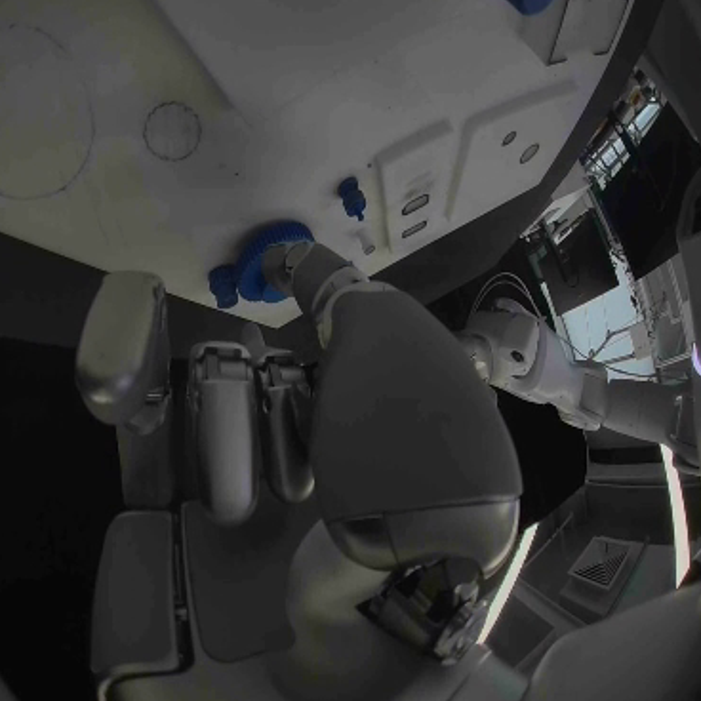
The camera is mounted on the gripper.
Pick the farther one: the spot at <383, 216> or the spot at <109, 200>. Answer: spot at <383, 216>
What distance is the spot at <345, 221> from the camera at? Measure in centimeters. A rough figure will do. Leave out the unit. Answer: 18
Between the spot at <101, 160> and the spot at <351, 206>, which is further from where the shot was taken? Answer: spot at <351, 206>
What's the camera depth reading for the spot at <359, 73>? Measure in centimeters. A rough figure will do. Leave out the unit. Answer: 8
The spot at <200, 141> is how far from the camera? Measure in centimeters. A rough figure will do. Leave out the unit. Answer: 7
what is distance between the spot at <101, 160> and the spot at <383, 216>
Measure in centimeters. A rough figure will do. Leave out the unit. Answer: 18
